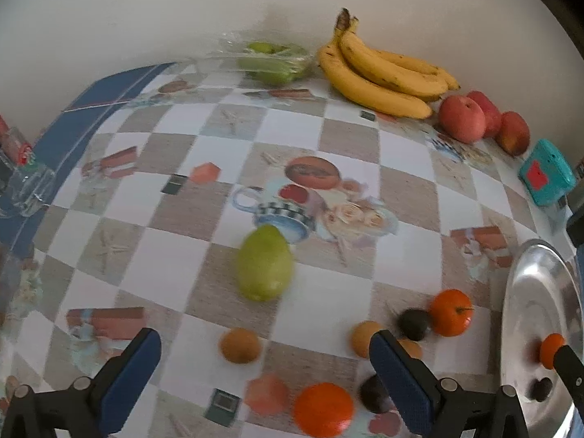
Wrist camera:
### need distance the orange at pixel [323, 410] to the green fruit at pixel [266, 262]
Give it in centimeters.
about 9.7 centimeters

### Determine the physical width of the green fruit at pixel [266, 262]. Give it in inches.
about 1.5 inches

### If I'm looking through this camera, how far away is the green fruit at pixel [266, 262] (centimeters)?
about 15.6 centimeters

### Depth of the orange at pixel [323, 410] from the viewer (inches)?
about 4.8 inches

